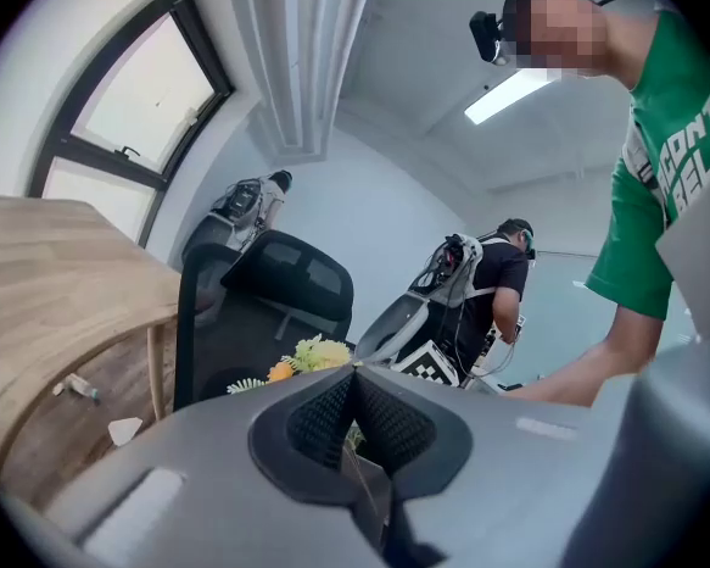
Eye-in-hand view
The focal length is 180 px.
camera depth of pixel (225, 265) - 16 in
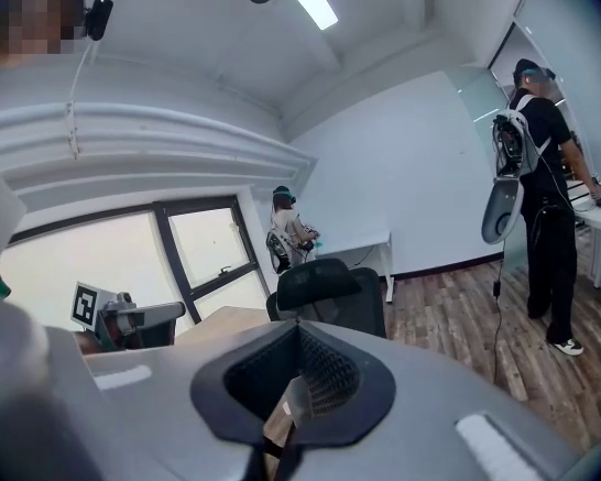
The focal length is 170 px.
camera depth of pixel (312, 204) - 98 in
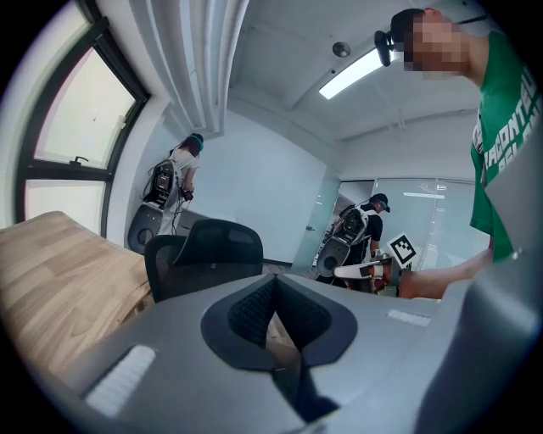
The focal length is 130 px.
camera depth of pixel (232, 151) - 77 in
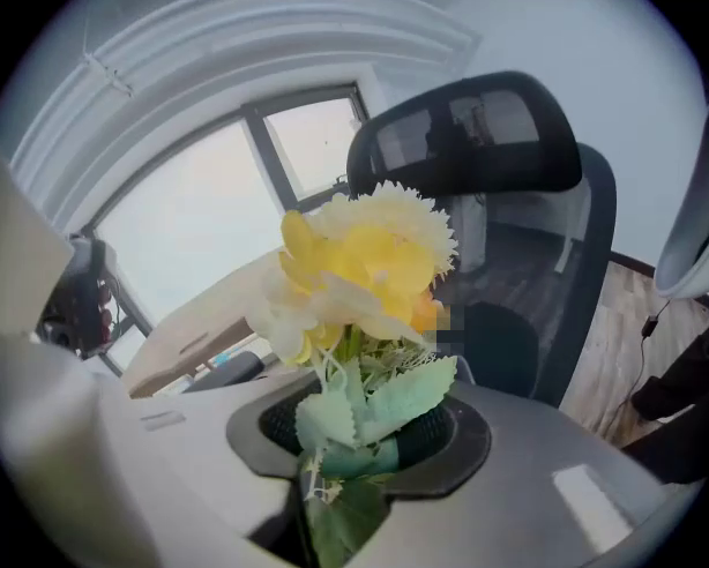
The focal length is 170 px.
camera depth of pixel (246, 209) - 46 in
